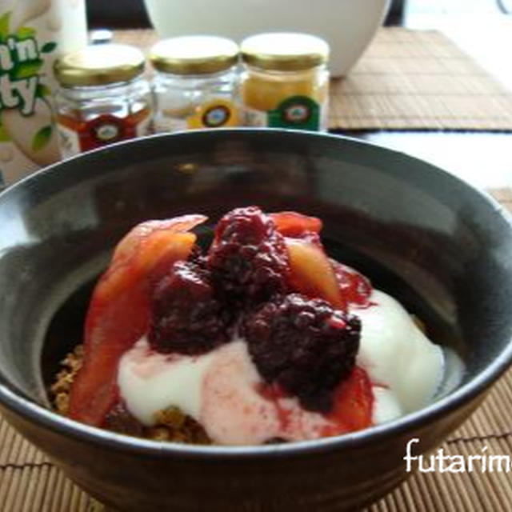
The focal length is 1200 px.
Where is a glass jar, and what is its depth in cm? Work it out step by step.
Position in the image: (101, 98)
Opposite edges: (71, 155), (125, 45)
Size in pixels = sqrt((125 - 71)^2 + (155 - 45)^2) = 123 px
Physical size ≈ 5.2 cm
Depth = focal length * physical size / size in pixels = 1200 * 5.2 / 123 = 50.7 cm
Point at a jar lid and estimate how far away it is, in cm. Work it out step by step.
Position in the image: (194, 54)
Opposite edges: (150, 57), (238, 52)
Size in pixels = sqrt((238 - 150)^2 + (57 - 52)^2) = 88 px
Physical size ≈ 3.9 cm
Depth = focal length * physical size / size in pixels = 1200 * 3.9 / 88 = 53.2 cm
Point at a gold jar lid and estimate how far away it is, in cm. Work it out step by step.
Position in the image: (99, 66)
Opposite edges: (54, 71), (143, 59)
Size in pixels = sqrt((143 - 54)^2 + (71 - 59)^2) = 90 px
Physical size ≈ 3.8 cm
Depth = focal length * physical size / size in pixels = 1200 * 3.8 / 90 = 50.7 cm
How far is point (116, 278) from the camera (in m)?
0.386
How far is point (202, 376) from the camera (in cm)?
36.3
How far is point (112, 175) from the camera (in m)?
0.425
